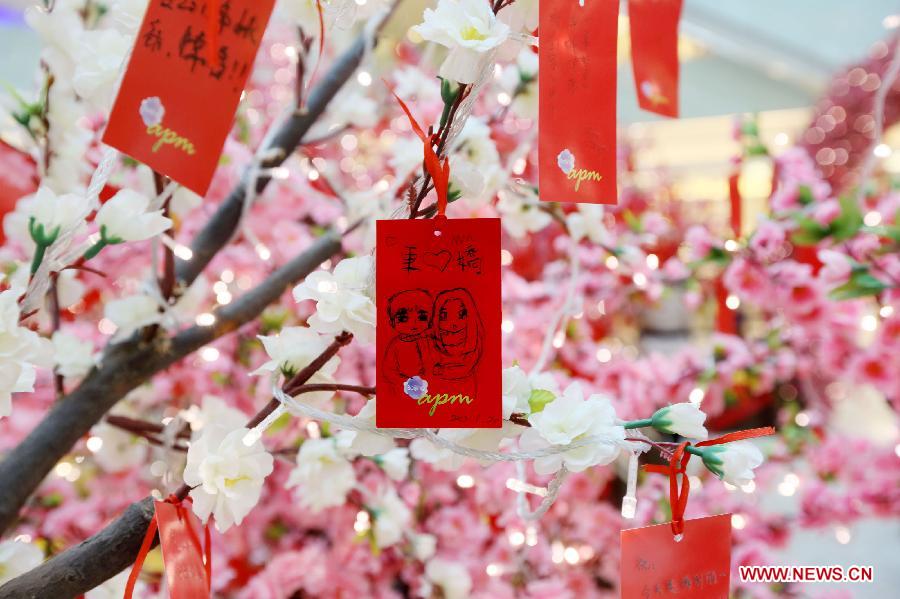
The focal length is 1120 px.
- Does the red paper tag seen at x=439, y=323 surpass 41 mm in width? Yes or no?
= yes
- What length does the red paper tag seen at x=439, y=323 have (mm)? Just the number.
= 95
- At what distance from the camera does the red paper tag seen at x=439, y=323 appear (mm)? Just the number.
= 508
